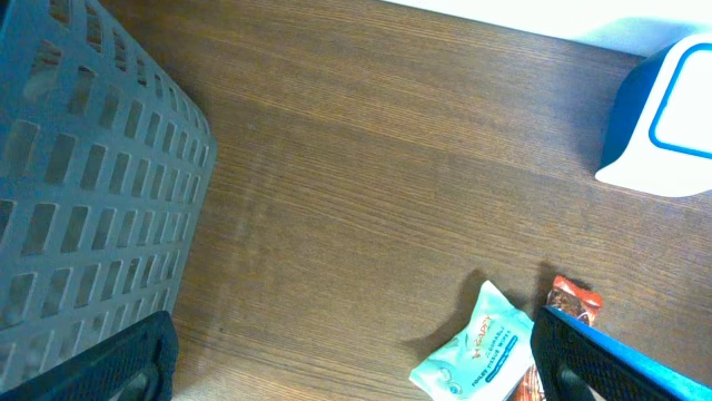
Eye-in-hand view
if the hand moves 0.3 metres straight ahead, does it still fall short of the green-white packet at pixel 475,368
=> No
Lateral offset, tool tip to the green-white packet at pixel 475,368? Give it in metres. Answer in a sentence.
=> Seen from the wrist camera, the green-white packet at pixel 475,368 is offset from the fingertips by 0.112 metres to the right.
